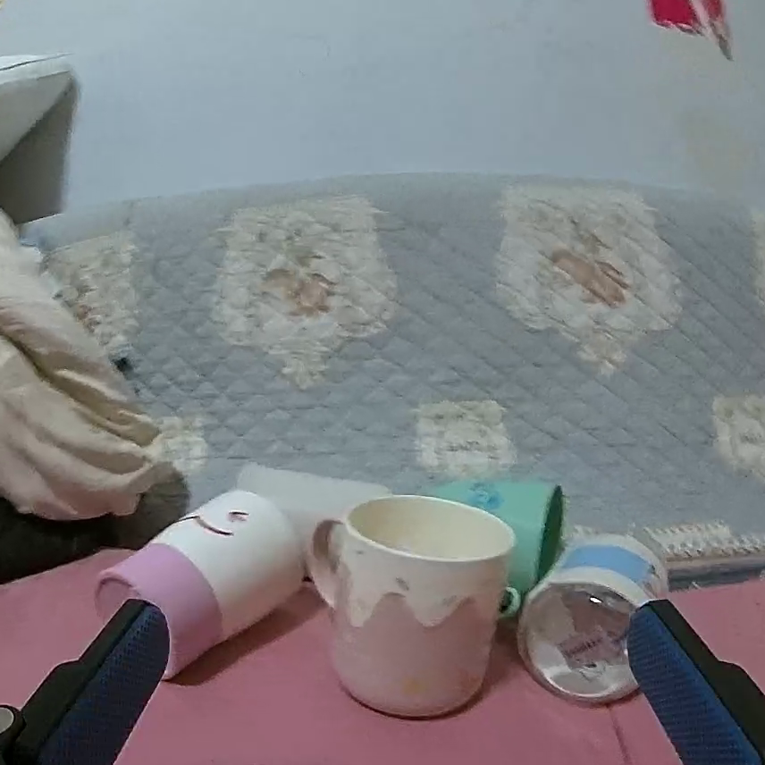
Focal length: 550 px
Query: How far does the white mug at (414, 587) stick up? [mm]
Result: Roughly 94mm
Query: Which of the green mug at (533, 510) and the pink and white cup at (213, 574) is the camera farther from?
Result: The green mug
